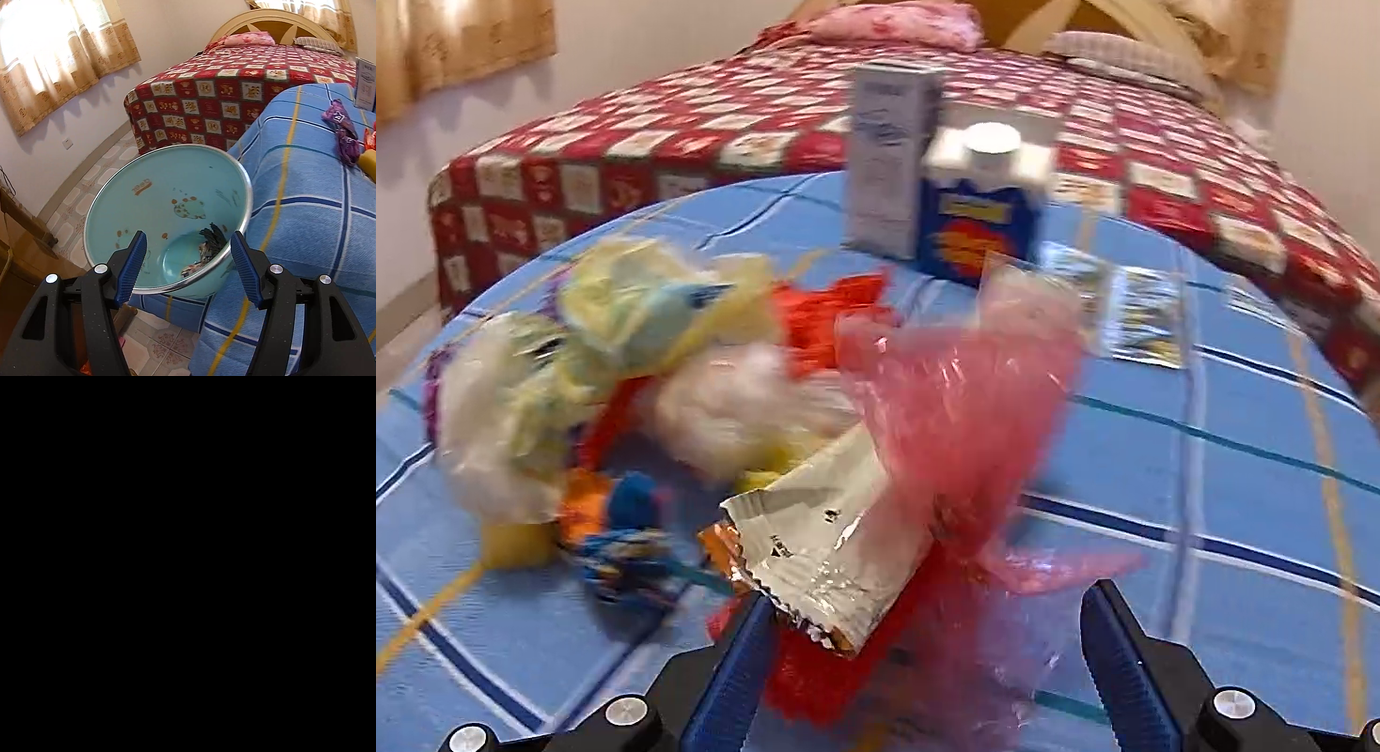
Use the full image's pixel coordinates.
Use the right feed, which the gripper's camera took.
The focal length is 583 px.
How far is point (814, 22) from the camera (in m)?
1.749
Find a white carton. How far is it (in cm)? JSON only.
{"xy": [889, 158], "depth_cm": 33.3}
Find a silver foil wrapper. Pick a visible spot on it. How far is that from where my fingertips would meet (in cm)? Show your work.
Where the fingertips would meet: pixel (927, 609), depth ≈ 12.9 cm
Silver foil wrapper: pixel (828, 547), depth ≈ 13.7 cm
Forward = object depth - fingertip depth = 13.7 - 12.9 = 0.8 cm
Right of the fingertips ≈ -2.4 cm
Down from the fingertips ≈ -1.3 cm
Distance = √(forward² + right² + down²) = √(0.8² + (-2.4)² + (-1.3)²) = 2.8 cm
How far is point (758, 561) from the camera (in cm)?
13.2
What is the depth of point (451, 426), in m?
0.144
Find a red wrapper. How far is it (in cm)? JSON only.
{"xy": [818, 680], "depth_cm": 14.2}
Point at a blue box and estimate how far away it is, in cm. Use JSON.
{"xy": [983, 210], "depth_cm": 32.2}
